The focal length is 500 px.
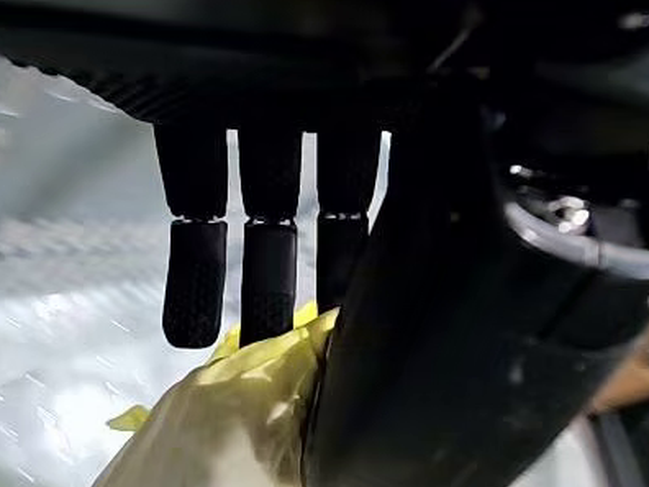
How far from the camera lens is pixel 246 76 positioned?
0.233 feet

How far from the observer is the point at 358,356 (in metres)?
0.071

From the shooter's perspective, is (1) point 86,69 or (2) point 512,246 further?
(1) point 86,69

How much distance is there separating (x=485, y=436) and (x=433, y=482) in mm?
16

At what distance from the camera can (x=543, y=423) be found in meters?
0.063

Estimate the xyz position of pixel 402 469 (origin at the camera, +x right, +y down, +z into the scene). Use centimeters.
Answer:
(1.2, 3.5, 7.6)

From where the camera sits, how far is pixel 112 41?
2.40 inches

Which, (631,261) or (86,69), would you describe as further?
(86,69)

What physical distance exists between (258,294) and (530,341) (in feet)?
0.389

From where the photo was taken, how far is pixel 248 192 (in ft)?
0.510

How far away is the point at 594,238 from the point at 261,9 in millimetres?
43

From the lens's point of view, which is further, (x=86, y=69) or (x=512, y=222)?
(x=86, y=69)

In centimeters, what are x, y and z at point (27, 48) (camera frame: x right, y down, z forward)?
(-3.7, -2.5, 6.4)

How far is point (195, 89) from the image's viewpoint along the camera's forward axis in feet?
0.264

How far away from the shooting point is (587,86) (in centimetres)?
5.6

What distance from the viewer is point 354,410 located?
0.241 ft

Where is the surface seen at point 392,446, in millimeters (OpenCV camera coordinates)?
(10, 30, 73)

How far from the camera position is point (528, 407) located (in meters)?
0.061
